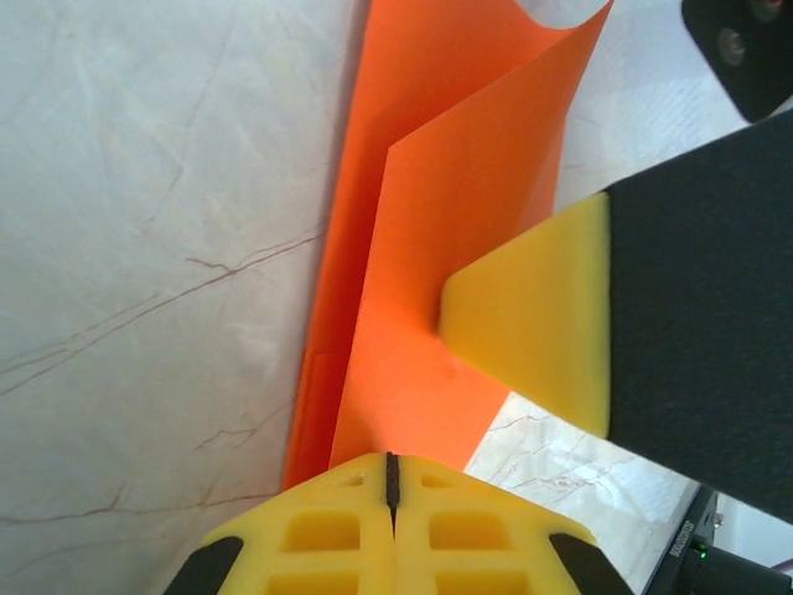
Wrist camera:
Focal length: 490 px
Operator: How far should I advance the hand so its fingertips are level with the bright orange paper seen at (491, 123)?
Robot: 4.7 cm.
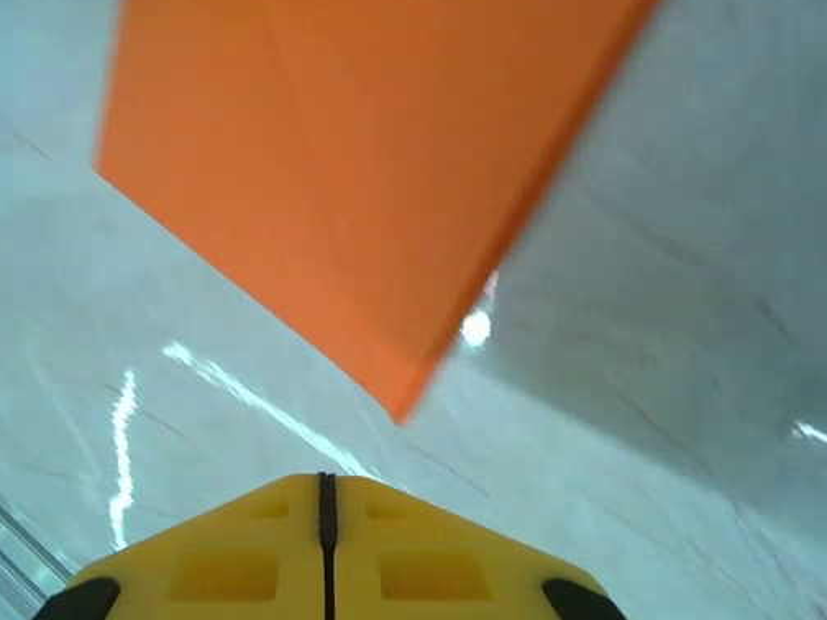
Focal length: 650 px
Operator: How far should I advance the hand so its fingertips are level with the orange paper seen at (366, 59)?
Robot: 4.2 cm.
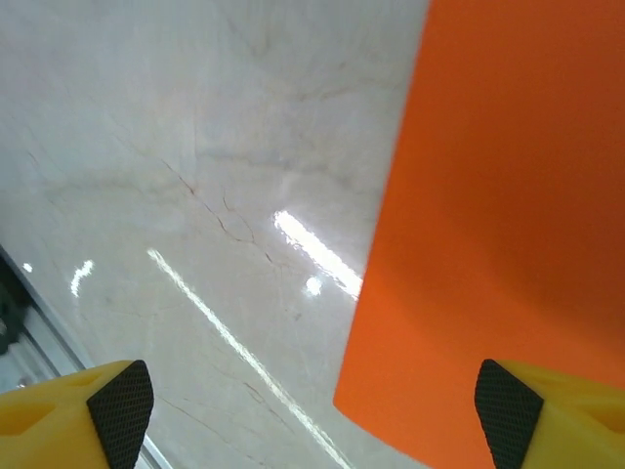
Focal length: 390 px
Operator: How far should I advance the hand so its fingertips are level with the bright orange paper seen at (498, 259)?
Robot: 4.0 cm.
